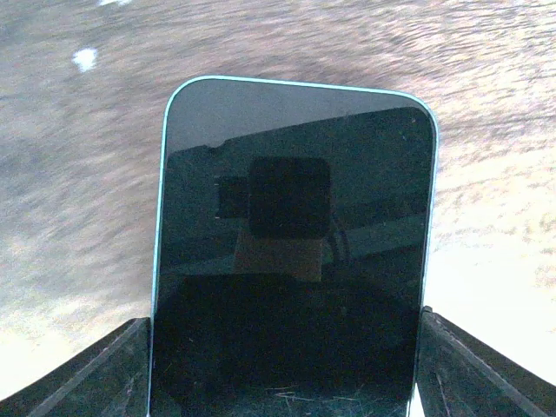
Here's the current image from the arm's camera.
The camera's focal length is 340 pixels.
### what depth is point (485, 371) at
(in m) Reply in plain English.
From where the picture was taken, point (485, 371) is about 0.062 m away.

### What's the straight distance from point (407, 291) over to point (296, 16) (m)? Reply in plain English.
Measured point to point, point (407, 291) and point (296, 16) are 0.083 m apart.

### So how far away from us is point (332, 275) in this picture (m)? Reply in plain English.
Seen from the camera, point (332, 275) lies at a depth of 0.089 m.

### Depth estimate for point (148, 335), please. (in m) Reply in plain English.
From where the picture was taken, point (148, 335) is about 0.090 m away.

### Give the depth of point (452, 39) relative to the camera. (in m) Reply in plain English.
Point (452, 39) is at a depth of 0.099 m.

